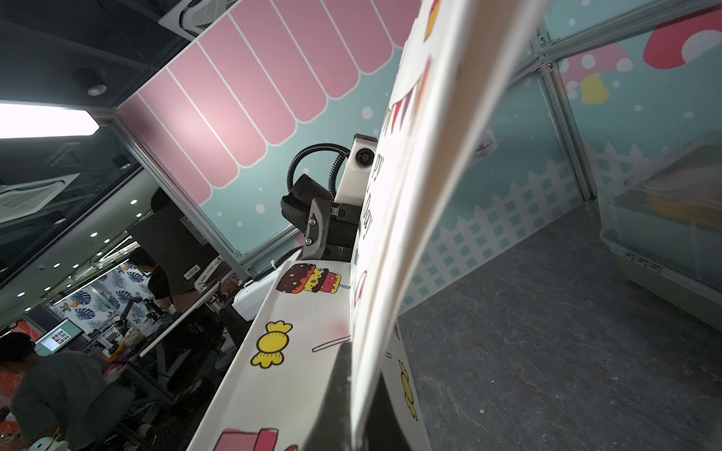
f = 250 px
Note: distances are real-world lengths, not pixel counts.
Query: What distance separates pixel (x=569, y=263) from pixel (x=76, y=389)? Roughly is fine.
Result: 278 cm
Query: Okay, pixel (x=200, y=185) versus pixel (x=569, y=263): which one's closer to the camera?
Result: Pixel (x=569, y=263)
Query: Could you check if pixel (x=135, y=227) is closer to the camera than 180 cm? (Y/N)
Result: Y
